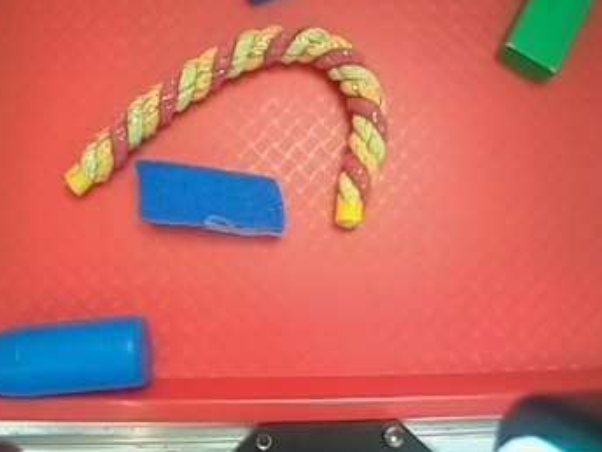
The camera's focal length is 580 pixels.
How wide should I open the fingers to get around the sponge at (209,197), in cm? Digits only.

2.8

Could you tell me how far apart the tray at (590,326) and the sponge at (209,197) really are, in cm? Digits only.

19.8

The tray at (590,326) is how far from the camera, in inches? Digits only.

11.1

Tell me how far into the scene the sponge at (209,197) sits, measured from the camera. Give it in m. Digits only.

0.265

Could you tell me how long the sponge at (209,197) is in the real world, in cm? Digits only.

6.7

